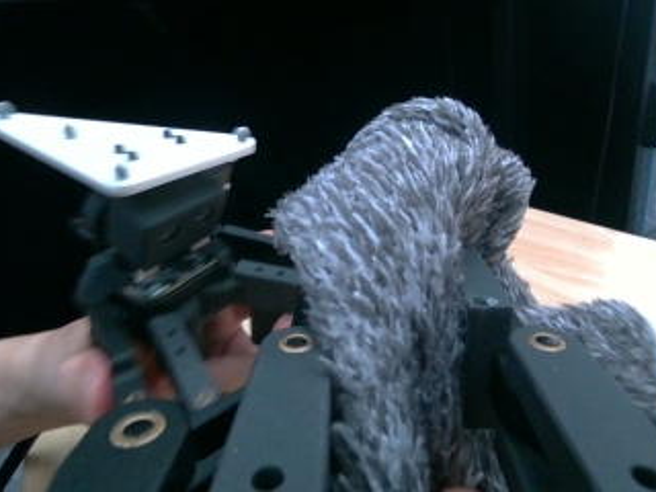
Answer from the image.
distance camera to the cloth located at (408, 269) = 7.5cm
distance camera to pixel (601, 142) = 122.2cm
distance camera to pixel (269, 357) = 6.9cm
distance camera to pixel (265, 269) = 20.7cm
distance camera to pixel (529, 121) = 132.8cm
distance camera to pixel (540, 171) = 136.3cm
